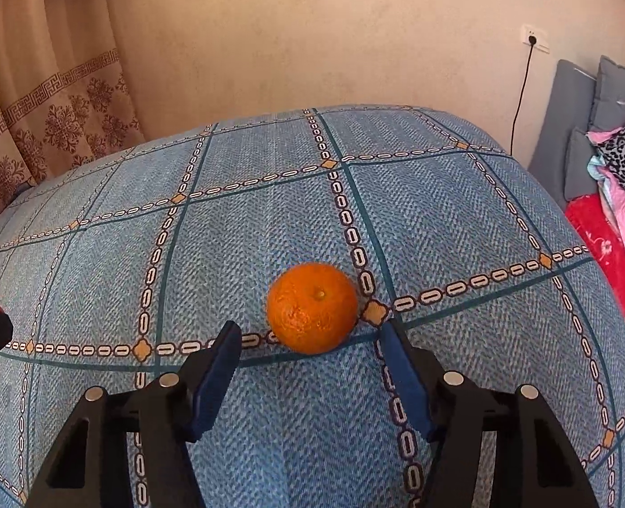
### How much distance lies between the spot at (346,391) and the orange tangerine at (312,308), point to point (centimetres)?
4.0 centimetres.

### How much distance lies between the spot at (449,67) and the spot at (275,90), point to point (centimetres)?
61.6 centimetres.

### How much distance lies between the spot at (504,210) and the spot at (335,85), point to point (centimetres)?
81.7 centimetres.

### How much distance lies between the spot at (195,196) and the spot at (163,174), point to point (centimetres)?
6.8 centimetres.

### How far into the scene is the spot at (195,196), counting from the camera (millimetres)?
206 millimetres.

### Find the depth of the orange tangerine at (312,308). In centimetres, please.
10.4 centimetres.

